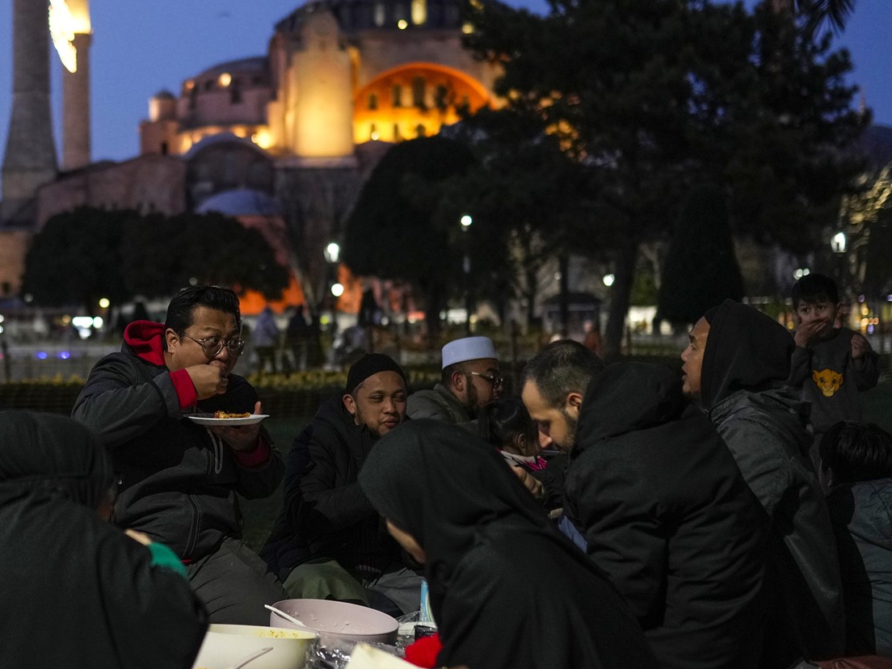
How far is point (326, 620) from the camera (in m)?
4.60
